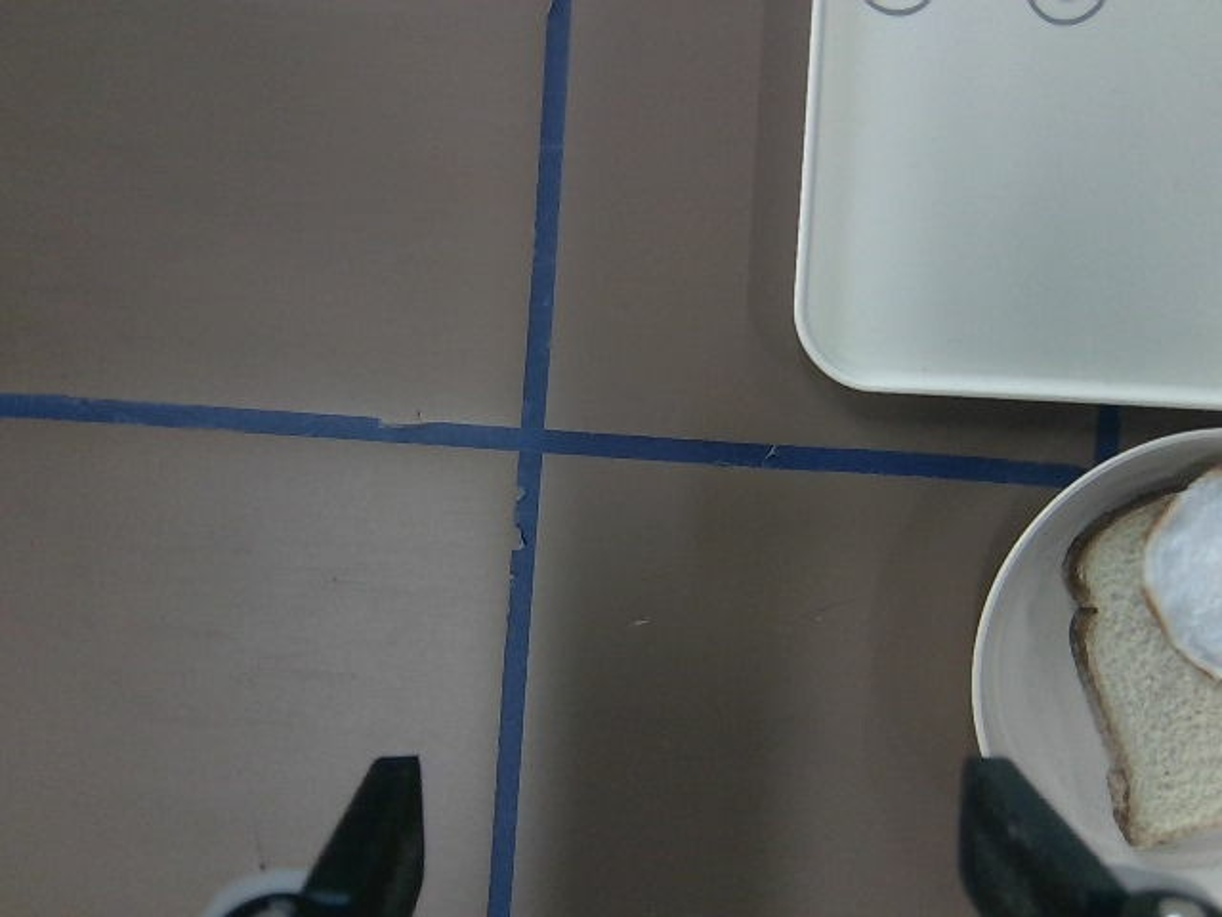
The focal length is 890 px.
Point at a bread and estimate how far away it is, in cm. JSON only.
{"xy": [1156, 705], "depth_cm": 35.4}
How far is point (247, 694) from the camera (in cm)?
37.7
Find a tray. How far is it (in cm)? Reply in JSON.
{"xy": [1012, 224], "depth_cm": 36.4}
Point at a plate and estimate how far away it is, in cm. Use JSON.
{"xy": [1028, 698], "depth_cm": 36.8}
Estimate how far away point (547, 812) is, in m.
0.38
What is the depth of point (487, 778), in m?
0.38
